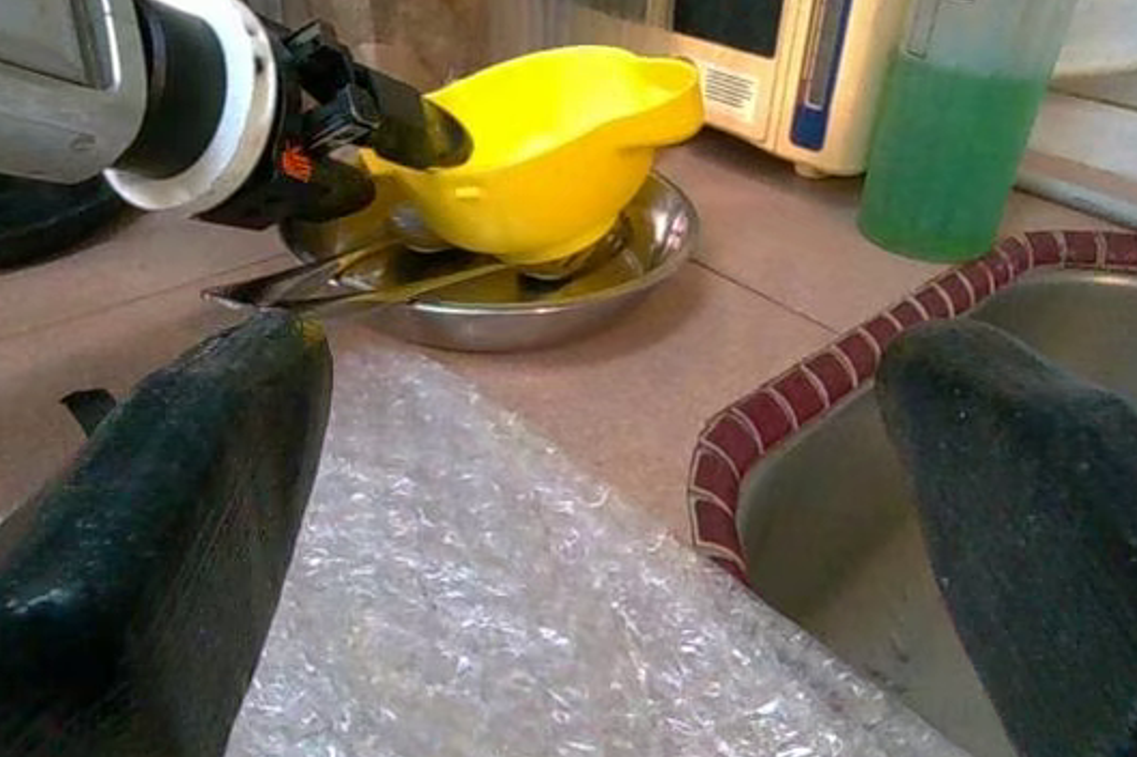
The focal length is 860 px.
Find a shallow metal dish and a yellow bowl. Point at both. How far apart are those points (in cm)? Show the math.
Shallow metal dish: at (508, 310), depth ≈ 27.3 cm
Yellow bowl: at (570, 136), depth ≈ 28.4 cm
Difference in the image plane ≈ 6.1 cm
Depth difference = 28.4 - 27.3 = 1.1 cm
Total distance = √(difference in the image plane² + depth difference²) = √(6.1² + 1.1²) = 6.2 cm
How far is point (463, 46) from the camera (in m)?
0.432
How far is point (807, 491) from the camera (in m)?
0.302
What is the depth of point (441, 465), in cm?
22.5
